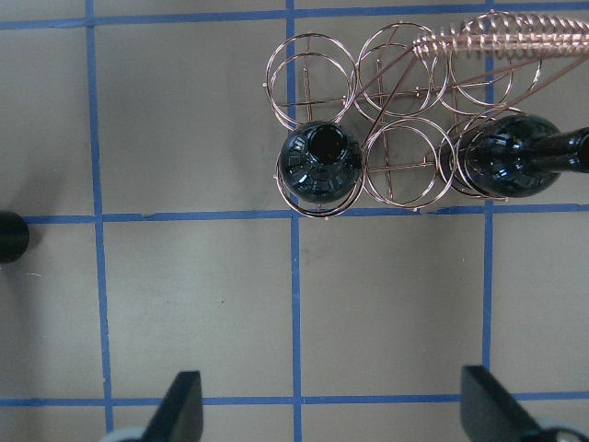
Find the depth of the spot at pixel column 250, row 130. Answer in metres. Roughly 0.52 metres from the viewpoint.
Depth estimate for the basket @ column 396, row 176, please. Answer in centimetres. That's 52 centimetres.
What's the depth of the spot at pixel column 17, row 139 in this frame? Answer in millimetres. Depth: 526 millimetres.
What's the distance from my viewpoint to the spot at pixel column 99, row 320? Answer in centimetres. About 54 centimetres from the camera.
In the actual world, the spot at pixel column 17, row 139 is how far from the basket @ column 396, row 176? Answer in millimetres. That's roughly 472 millimetres.
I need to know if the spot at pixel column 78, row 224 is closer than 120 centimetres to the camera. yep
